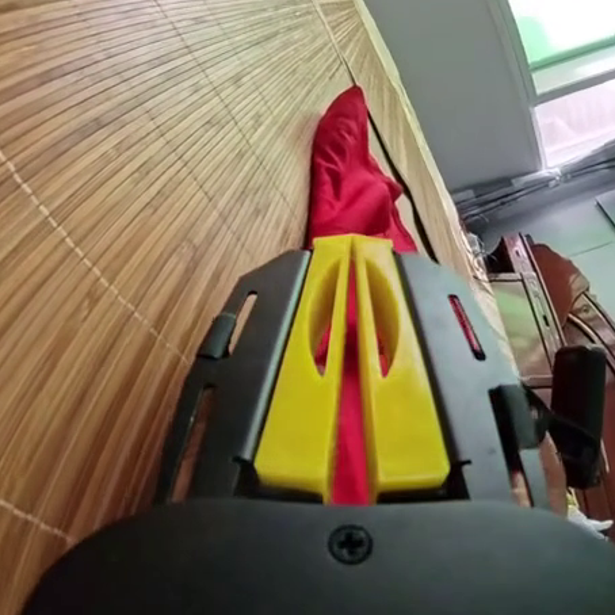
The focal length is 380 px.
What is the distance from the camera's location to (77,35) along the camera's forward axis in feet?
0.43

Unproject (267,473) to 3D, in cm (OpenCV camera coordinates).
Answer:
(-0.8, 3.1, 6.8)

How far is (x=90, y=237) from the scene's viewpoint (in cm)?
13.6

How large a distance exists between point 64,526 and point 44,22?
19.9 cm

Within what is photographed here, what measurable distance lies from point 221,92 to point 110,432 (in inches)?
8.80

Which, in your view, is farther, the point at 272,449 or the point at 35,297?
the point at 35,297

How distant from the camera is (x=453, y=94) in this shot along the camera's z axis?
2129 millimetres

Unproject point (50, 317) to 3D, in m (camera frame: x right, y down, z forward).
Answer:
(-0.090, 0.006, 0.118)

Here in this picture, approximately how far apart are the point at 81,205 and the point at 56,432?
0.09 metres

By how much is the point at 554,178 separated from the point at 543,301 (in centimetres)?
118.4

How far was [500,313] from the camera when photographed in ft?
6.25

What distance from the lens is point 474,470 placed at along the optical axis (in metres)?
0.06

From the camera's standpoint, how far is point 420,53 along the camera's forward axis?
197.4 cm

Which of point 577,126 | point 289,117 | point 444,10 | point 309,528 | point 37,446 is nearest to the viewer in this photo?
point 309,528

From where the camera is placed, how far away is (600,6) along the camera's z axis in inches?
60.17

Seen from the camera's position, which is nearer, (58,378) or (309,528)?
(309,528)

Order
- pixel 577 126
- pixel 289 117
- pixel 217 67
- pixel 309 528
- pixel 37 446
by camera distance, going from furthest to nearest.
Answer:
pixel 577 126 > pixel 289 117 > pixel 217 67 > pixel 37 446 > pixel 309 528

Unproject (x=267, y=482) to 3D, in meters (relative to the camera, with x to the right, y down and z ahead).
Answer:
(-0.008, 0.033, 0.068)

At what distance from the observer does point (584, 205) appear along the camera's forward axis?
2367 millimetres

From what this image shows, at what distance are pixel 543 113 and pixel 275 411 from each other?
3093 mm

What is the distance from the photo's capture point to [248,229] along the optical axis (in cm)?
24.2

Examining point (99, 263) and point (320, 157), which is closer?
point (99, 263)

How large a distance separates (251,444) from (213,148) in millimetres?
200
